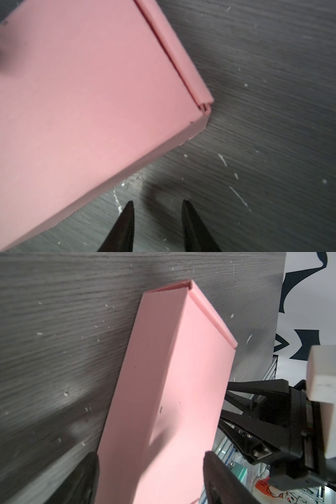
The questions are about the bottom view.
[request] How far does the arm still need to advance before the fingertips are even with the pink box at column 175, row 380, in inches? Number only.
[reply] 0.8
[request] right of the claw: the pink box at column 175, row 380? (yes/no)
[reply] Yes
